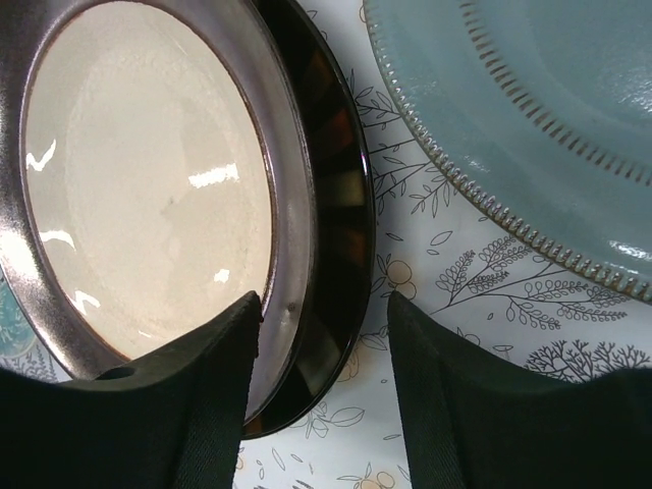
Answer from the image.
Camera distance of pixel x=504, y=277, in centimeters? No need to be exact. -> ~14 centimetres
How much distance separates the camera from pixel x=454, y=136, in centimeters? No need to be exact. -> ~12 centimetres
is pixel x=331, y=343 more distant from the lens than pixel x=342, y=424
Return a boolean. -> false
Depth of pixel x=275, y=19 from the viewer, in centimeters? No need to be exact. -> ~13 centimetres
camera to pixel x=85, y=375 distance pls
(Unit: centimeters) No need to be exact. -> ~22 centimetres
